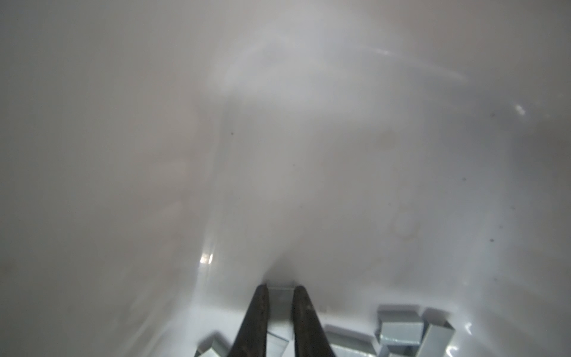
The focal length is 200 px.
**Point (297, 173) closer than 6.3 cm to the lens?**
No.

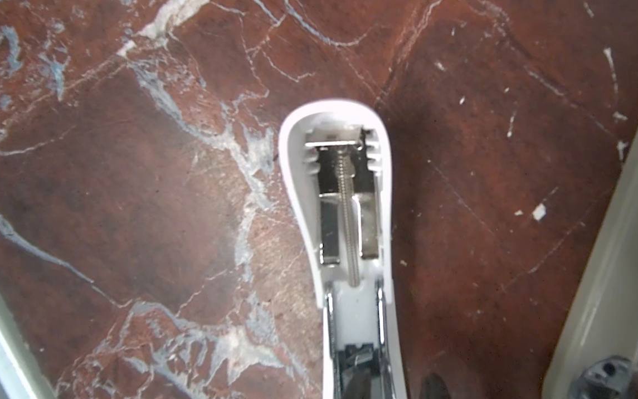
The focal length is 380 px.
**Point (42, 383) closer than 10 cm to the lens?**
No.

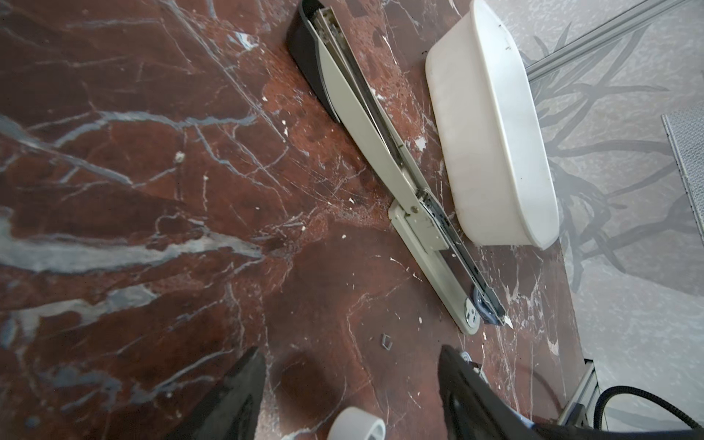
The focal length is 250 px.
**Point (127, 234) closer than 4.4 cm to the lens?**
No.

